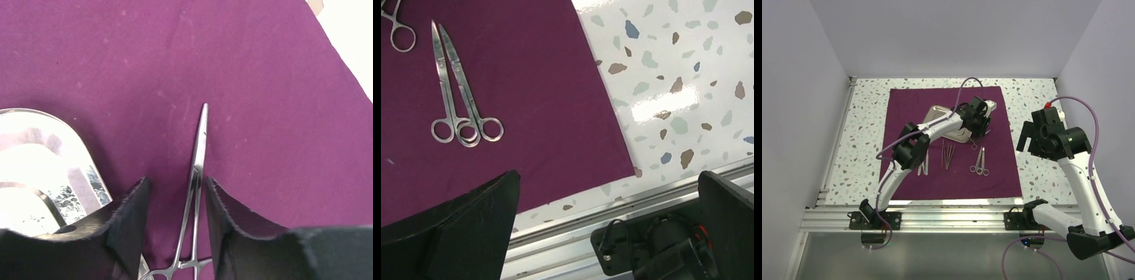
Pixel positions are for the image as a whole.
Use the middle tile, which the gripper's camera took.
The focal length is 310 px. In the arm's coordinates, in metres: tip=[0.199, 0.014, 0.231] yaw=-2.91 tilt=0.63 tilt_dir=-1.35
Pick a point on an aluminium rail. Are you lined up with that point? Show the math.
Aluminium rail: pixel (589, 239)
Going straight down, the gripper lands at: (609, 109)
Gap right in the image ~ -0.027 m
Gap up in the image ~ -0.176 m
Image right, in the arm's axes = (cos(yaw), sin(yaw)) = (cos(-2.91), sin(-2.91)) = (-0.973, -0.230)
Image up, in the arm's axes = (-sin(yaw), cos(yaw)) = (0.230, -0.973)
Move = gap right * image right + gap up * image up = -0.027 * (-0.973, -0.230) + (-0.176) * (0.230, -0.973) = (-0.014, 0.177) m
New position = tip + move = (0.199, 0.014) + (-0.014, 0.177) = (0.185, 0.191) m
Length of the move = sqrt((-0.014)**2 + 0.177**2) = 0.178 m
Lined up (within 0.02 m)? 0.178 >= 0.02, so no
